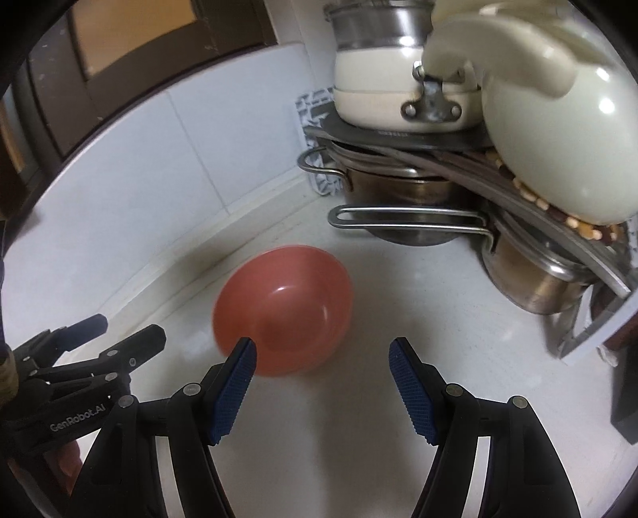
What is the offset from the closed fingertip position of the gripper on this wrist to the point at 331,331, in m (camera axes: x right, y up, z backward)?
(0.007, -0.014, -0.081)

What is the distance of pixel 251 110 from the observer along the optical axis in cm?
24.6

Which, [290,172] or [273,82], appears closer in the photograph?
[273,82]

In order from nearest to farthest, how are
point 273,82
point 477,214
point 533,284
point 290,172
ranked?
point 533,284
point 477,214
point 273,82
point 290,172

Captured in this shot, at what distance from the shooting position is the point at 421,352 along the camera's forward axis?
20.0 centimetres

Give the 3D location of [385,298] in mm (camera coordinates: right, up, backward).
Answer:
(64, -25, -243)

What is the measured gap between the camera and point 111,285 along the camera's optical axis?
0.250m

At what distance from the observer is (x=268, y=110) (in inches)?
10.14

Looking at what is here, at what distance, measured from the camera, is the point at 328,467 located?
0.153 metres

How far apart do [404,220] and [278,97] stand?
0.225 m

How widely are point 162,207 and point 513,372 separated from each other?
0.422 m

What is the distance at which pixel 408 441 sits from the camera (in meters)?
0.154

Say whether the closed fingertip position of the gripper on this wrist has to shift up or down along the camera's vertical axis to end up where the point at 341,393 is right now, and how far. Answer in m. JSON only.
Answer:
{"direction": "down", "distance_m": 0.066}

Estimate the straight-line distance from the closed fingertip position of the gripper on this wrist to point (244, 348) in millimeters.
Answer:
45

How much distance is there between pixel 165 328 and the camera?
278 millimetres

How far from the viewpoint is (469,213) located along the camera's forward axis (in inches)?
7.87

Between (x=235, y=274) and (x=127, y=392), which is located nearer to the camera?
(x=127, y=392)

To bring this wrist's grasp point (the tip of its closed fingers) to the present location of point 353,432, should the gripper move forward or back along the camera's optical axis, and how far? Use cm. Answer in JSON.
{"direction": "forward", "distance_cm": 4.0}

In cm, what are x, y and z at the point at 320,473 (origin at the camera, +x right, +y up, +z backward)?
(-0.2, -16.2, -15.0)

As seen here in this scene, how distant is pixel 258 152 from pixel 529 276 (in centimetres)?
33.9

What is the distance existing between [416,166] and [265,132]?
19.9 centimetres

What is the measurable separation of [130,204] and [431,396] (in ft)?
1.083

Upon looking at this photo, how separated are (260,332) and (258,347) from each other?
1.5 centimetres

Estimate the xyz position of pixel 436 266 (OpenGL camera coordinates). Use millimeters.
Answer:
(127, 8, -252)

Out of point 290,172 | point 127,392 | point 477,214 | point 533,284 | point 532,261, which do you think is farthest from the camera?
point 290,172

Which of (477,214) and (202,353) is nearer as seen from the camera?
(477,214)

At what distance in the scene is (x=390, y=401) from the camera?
17.9 centimetres
